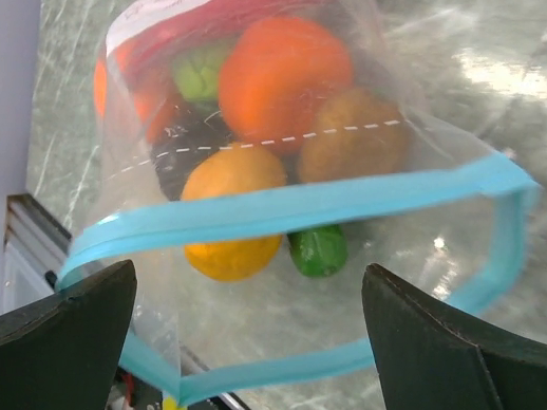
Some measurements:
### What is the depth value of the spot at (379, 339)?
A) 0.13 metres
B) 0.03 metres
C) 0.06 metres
A)

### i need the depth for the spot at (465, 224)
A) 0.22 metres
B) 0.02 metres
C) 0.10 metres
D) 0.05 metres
A)

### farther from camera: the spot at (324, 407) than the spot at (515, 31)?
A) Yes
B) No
A)

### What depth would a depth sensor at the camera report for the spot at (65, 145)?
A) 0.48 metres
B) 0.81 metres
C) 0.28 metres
A)

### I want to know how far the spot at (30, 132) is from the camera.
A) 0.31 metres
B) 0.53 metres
B)

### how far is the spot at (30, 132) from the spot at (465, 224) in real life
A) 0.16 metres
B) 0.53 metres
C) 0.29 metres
B)

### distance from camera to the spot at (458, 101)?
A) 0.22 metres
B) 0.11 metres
A)

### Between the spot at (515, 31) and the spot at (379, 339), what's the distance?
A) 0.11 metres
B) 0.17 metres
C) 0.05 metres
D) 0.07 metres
B)

